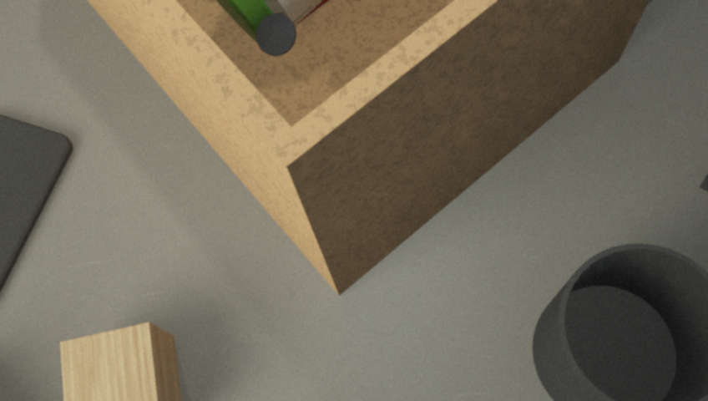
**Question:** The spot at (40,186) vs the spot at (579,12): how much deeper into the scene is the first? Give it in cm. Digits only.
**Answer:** 13.8

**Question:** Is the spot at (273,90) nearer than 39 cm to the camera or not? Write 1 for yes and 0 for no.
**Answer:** 0

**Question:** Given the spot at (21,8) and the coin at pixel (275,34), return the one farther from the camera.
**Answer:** spot at (21,8)

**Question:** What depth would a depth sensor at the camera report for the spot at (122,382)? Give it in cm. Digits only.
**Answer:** 42.5

